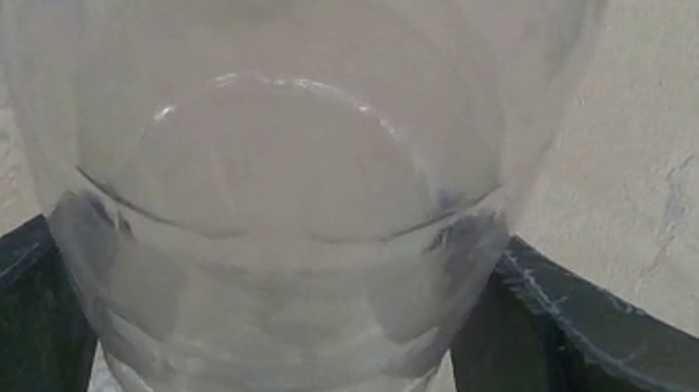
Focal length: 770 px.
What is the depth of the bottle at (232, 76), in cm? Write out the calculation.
Actual size ≈ 19.5 cm
Edges: (6, 76), (577, 76)
Size in the image = 577 − 6 = 571 px
Distance = focal length × actual size ÷ size in the image = 770 × 19.5 ÷ 571 = 26.3 cm
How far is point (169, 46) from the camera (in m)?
0.264
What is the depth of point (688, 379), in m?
0.069
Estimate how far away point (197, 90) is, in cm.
25.3
